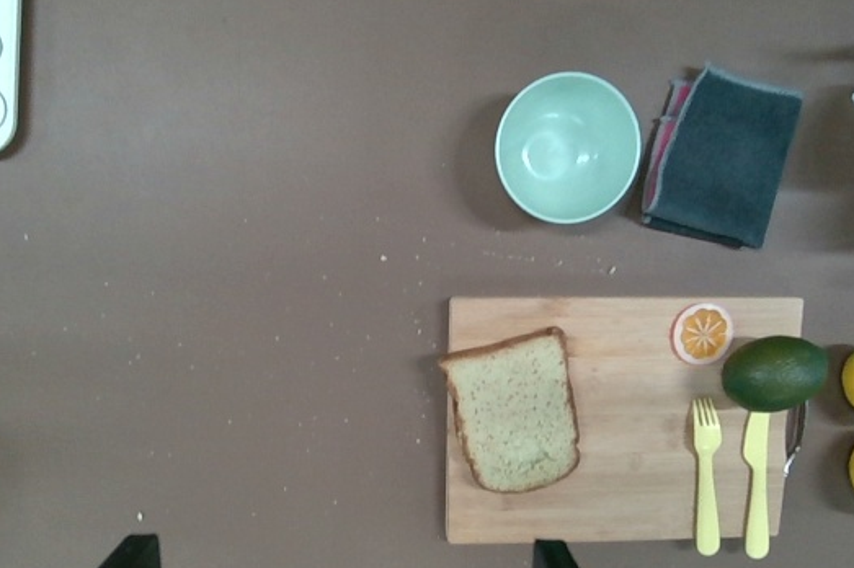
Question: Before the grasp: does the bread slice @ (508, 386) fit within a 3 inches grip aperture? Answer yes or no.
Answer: no

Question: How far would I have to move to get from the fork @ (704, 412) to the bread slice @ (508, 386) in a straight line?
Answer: Around 190 millimeters, point to point.

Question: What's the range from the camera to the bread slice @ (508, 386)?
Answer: 563 millimeters from the camera.

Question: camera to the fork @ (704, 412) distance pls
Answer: Approximately 585 millimeters.

